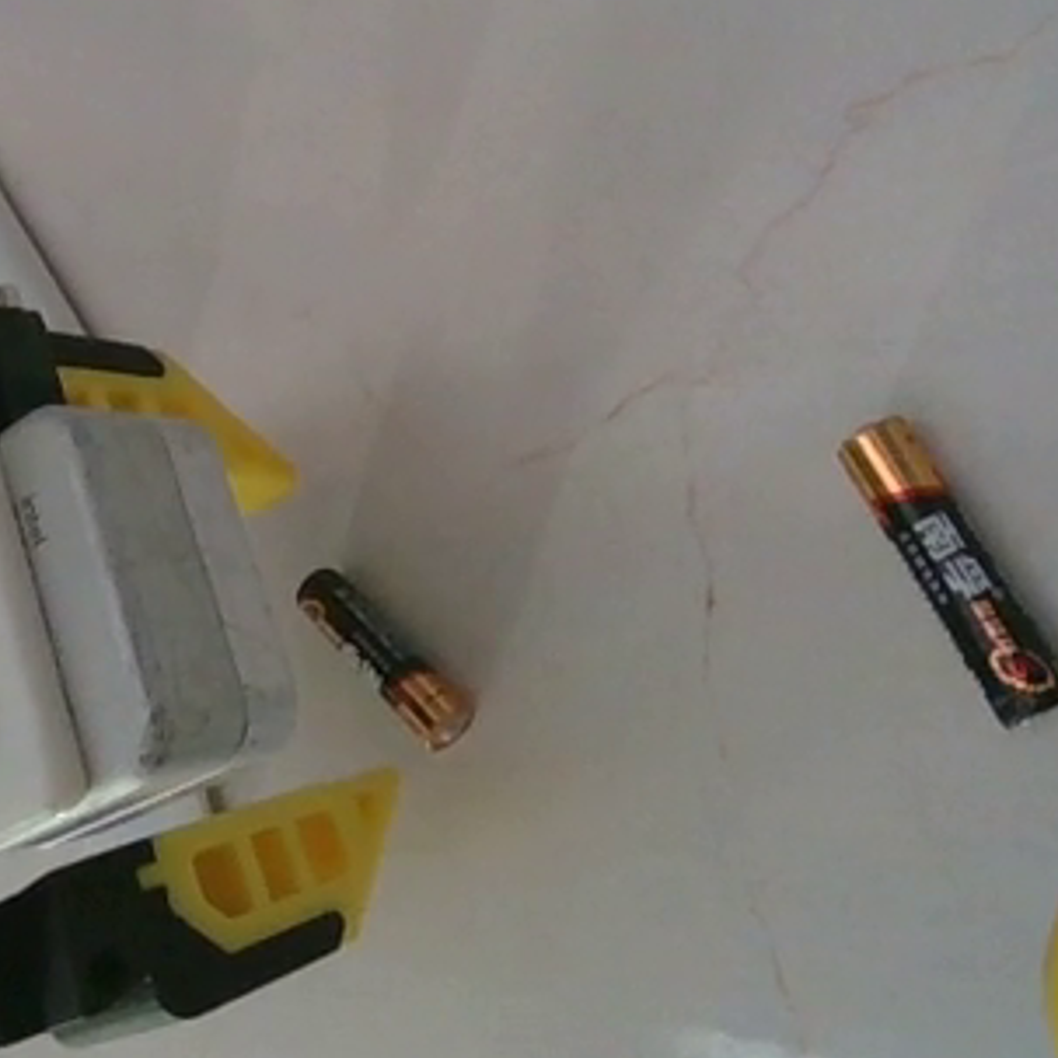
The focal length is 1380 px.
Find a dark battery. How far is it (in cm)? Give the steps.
Location: (895, 473)
Edge pixels: (865, 427), (1042, 711)
Size in pixels = sqrt((1042 - 865)**2 + (711 - 427)**2) = 335 px
Actual size ~ 4.2 cm
Depth = focal length * actual size / size in pixels = 1380 * 4.2 / 335 = 17.3 cm
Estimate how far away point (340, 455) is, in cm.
27.3
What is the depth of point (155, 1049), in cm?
31.4
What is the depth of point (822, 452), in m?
0.200
